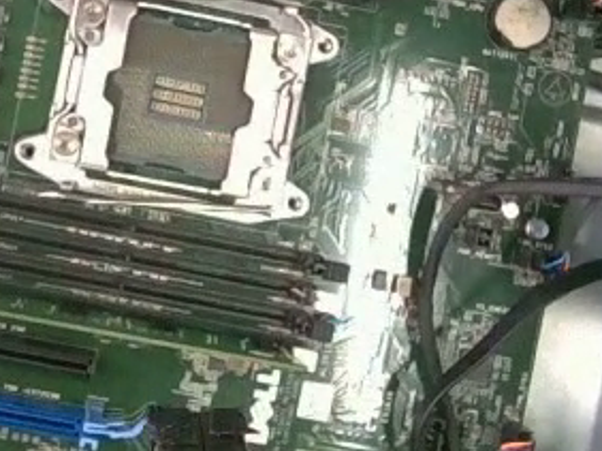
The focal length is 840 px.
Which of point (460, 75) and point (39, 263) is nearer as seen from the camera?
point (39, 263)

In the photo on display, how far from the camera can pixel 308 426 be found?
314 mm

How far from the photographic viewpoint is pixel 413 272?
1.039 ft

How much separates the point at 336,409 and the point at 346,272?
5.2 cm

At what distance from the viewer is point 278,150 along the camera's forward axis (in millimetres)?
297

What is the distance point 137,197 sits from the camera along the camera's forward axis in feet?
0.95

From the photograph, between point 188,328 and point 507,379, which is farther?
point 507,379

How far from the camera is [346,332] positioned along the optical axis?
313 mm

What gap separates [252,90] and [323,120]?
28 millimetres

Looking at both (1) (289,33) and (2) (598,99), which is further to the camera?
(2) (598,99)

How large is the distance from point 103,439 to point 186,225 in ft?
0.26

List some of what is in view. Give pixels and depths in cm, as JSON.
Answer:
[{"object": "socket", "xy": [169, 90], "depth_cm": 28.9}]

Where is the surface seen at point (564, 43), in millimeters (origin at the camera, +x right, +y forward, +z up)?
(95, 321, 67)

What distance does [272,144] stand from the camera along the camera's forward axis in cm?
29.7

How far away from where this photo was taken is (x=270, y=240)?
0.30 metres

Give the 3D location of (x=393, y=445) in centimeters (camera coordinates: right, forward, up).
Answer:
(3.2, 32.2, -7.8)

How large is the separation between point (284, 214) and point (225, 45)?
2.49 inches

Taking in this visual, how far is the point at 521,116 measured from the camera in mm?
320
